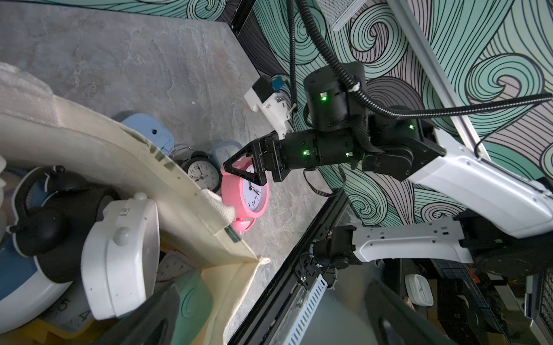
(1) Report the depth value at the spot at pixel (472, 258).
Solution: About 307 millimetres.
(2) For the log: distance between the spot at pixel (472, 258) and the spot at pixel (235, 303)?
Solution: About 380 millimetres.
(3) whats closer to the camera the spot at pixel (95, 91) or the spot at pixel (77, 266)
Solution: The spot at pixel (77, 266).
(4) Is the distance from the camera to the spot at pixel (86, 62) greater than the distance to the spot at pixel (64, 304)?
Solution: Yep.
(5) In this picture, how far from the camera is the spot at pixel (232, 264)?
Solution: About 204 millimetres.
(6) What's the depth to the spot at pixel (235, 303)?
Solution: About 159 millimetres.
